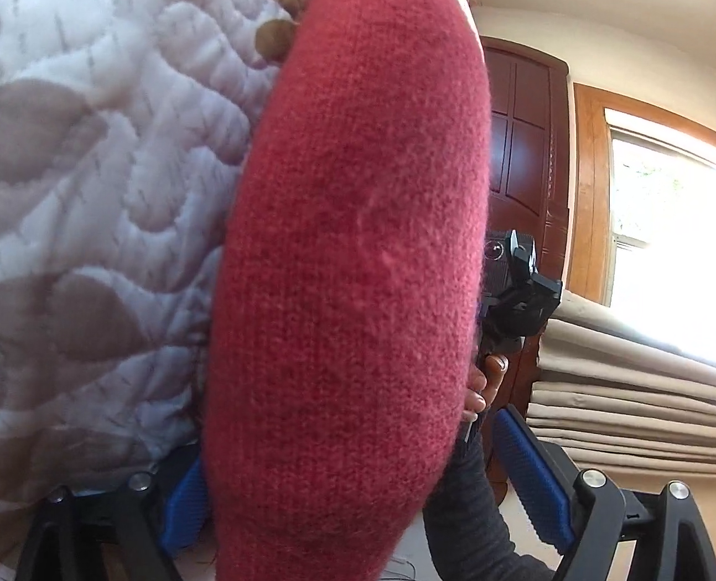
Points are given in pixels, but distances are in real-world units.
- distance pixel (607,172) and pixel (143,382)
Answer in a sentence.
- The actual distance between pixel (607,172) and pixel (143,382) is close to 58.2 inches.
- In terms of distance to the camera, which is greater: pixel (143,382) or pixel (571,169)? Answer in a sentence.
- Ranking pixel (143,382) and pixel (571,169) by depth, the farther comes out as pixel (571,169).
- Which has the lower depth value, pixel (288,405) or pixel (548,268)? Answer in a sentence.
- From the camera's viewpoint, the closer of pixel (288,405) and pixel (548,268) is pixel (288,405).
